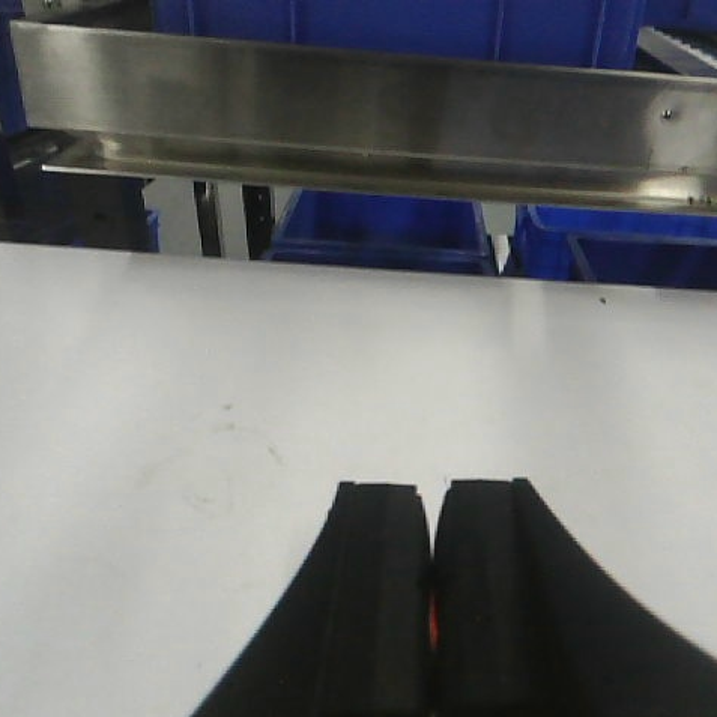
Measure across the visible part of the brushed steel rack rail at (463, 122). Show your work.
Physical size ~ 9.5 cm
Endpoints: (457, 197), (468, 62)
Size in pixels = sqrt((468 - 457)**2 + (197 - 62)**2) = 135 px
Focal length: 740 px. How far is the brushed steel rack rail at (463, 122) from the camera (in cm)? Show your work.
Depth = focal length * physical size / size in pixels = 740 * 9.5 / 135 = 52.1 cm
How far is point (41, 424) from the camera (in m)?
0.44
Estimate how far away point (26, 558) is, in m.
0.37
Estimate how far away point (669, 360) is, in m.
0.53
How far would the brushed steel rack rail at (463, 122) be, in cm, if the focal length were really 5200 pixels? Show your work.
Depth = focal length * physical size / size in pixels = 5200 * 9.5 / 135 = 365.9 cm
